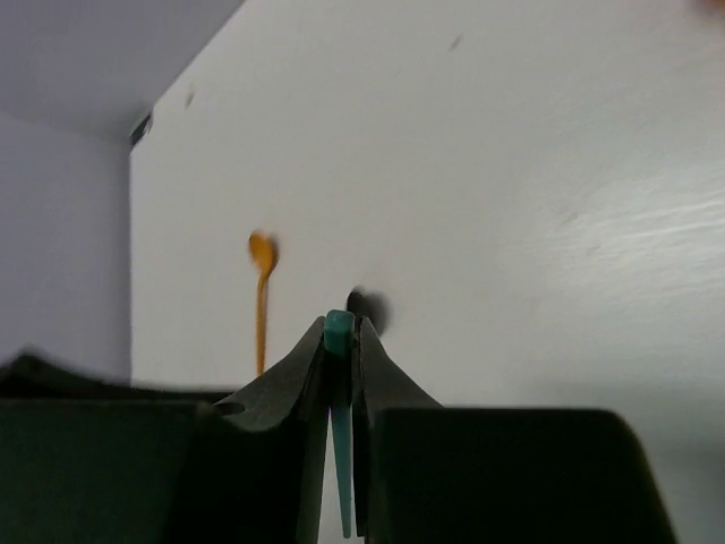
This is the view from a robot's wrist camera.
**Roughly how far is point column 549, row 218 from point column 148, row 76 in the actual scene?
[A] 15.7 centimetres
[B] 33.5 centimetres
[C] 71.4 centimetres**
C

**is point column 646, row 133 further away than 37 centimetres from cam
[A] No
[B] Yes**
A

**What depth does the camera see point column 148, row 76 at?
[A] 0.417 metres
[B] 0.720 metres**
B

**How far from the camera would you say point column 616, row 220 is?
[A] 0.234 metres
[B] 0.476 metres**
A

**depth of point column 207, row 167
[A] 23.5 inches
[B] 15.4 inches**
A

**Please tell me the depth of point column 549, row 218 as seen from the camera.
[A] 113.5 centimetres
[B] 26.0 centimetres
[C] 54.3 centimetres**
B

